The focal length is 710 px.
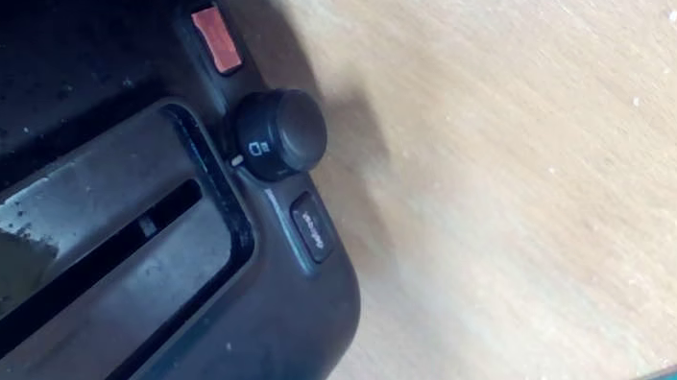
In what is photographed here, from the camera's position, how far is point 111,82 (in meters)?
0.243

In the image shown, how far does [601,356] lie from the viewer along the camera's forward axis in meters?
0.333

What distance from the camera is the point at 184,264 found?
252 mm

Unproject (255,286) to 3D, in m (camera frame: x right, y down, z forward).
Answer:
(-0.032, 0.037, 0.275)

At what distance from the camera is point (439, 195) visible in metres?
0.334

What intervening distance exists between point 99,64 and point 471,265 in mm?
195

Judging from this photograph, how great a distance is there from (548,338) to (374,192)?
107 mm

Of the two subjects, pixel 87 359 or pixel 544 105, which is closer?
pixel 87 359

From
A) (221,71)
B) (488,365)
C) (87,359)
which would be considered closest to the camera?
(87,359)

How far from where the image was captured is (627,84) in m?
0.271

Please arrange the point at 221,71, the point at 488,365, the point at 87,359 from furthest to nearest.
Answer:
the point at 488,365 → the point at 221,71 → the point at 87,359

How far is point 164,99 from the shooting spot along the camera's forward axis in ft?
0.849

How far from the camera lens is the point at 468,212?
1.086 feet

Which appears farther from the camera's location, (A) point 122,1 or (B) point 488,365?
(B) point 488,365

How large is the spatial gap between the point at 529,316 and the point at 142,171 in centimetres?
19.6

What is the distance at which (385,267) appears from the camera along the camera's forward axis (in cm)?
37.1

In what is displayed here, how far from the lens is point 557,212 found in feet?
1.016

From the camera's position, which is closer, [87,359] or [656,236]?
[87,359]

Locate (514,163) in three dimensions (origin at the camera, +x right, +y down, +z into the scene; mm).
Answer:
(75, -11, 308)

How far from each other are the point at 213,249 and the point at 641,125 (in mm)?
168

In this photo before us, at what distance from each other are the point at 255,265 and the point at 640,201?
0.155m

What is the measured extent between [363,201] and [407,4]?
0.339ft

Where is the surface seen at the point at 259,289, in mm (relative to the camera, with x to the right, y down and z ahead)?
(-31, 39, 277)
